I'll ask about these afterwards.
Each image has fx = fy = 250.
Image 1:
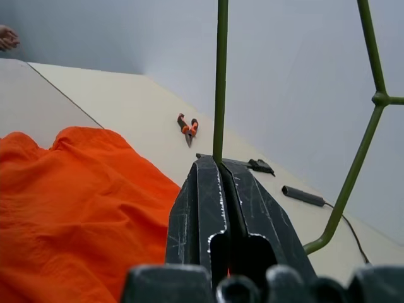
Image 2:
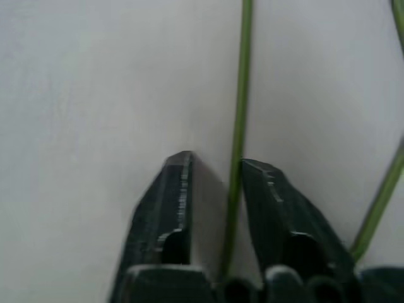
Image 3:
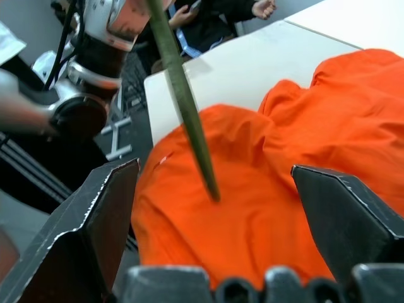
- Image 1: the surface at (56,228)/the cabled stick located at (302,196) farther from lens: the cabled stick located at (302,196)
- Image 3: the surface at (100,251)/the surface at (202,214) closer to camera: the surface at (100,251)
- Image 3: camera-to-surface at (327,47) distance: 471 mm
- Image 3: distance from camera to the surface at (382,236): 58 mm
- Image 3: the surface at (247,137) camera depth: 313 mm
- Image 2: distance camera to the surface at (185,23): 108 mm
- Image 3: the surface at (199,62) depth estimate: 619 mm
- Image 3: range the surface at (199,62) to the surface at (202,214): 453 mm
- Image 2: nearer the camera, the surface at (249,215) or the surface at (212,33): the surface at (249,215)
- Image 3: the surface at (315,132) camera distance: 278 mm
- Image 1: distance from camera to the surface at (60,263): 193 mm
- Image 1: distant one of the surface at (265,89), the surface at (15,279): the surface at (265,89)
